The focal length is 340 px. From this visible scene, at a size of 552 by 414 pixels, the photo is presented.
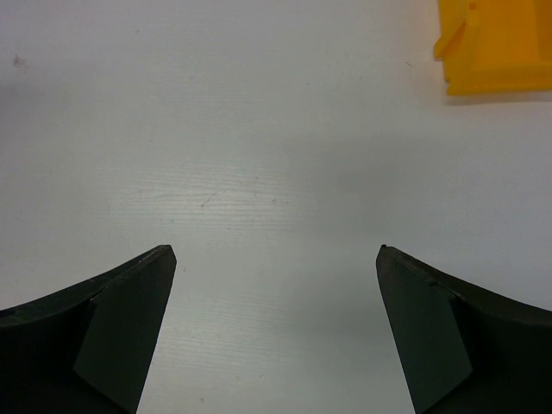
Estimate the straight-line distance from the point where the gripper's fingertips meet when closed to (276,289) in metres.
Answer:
0.203

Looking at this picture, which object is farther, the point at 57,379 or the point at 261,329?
the point at 261,329

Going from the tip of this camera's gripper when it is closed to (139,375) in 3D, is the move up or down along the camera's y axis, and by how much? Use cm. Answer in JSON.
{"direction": "down", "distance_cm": 3.7}

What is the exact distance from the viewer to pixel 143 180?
0.360m

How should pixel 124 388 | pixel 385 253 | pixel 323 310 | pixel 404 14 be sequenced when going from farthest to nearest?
1. pixel 404 14
2. pixel 323 310
3. pixel 385 253
4. pixel 124 388

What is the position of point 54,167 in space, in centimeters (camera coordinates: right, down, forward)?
(-23.8, -4.1, 36.7)

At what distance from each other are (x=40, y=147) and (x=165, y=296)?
0.329 metres

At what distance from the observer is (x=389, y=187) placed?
34.5 cm

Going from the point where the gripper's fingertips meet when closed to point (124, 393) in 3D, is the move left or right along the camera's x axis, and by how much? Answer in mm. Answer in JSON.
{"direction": "left", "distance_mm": 45}

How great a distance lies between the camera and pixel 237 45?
36.9cm

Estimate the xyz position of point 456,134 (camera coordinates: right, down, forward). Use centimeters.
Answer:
(18.9, -7.3, 34.6)

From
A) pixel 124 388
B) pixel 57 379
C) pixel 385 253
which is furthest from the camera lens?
pixel 385 253

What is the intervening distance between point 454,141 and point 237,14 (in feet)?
0.884

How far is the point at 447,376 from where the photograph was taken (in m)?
0.087

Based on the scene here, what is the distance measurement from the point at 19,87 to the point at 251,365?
0.396 m

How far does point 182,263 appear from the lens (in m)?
0.350

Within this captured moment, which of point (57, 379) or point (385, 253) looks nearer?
point (57, 379)

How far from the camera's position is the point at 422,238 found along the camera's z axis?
1.112 feet

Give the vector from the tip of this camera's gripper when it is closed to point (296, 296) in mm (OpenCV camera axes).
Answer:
(23, 70, 192)

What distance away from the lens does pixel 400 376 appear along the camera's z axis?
1.077 feet

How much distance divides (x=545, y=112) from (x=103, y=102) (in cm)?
46.7

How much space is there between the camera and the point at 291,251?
34.5 cm

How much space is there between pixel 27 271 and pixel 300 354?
300mm

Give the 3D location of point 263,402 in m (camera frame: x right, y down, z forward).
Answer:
(-0.009, 0.194, 0.333)

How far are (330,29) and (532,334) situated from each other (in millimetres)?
374

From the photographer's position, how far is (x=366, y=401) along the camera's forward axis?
328mm
